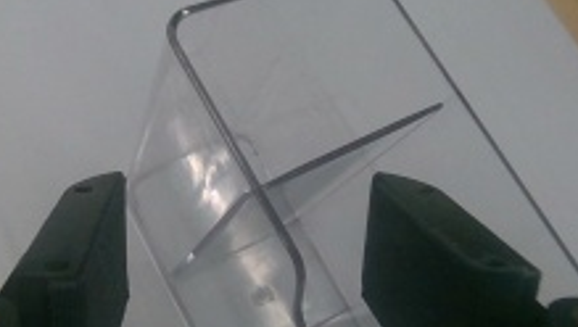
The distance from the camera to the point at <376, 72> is 28.0 cm.
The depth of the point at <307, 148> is 25.0 cm.
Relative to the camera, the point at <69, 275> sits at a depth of 6.7 cm.
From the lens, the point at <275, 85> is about 25.5 cm away.
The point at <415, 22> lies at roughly 30.4 cm from the camera.
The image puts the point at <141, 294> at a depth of 19.8 cm.
